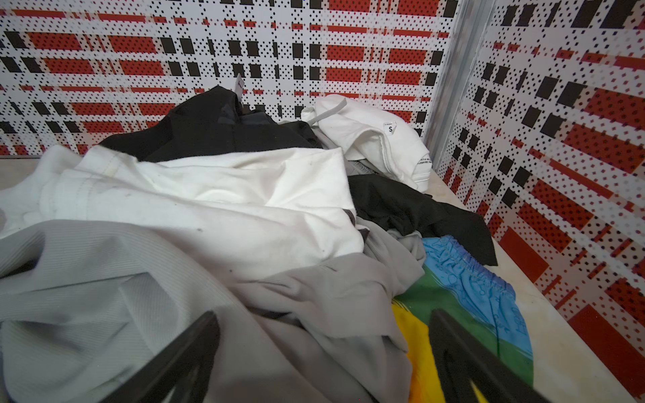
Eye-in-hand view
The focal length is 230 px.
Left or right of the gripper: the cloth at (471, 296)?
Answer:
Right.
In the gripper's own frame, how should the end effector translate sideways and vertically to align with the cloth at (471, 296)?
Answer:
Right 14.6 cm, then down 9.4 cm.
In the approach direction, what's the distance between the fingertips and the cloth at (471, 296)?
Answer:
9.3 cm.
